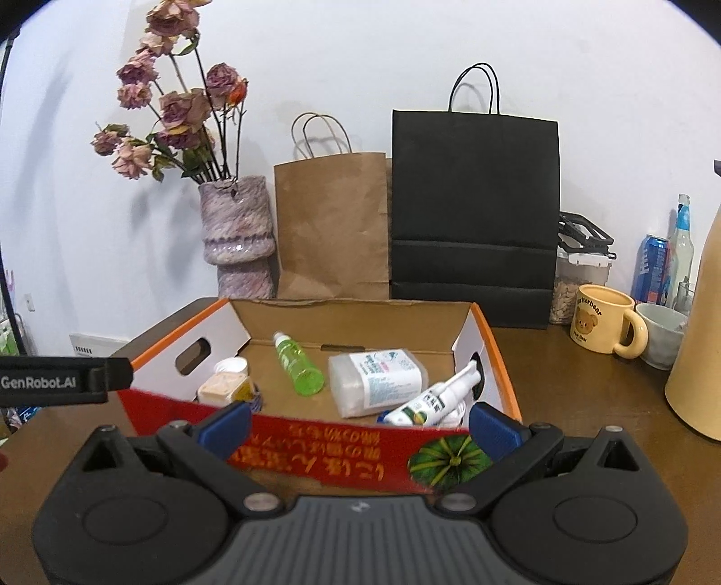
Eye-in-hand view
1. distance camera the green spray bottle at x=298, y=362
about 13.7 in
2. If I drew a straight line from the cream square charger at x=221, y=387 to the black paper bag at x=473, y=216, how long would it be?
about 15.5 in
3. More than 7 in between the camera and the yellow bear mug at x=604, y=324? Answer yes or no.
yes
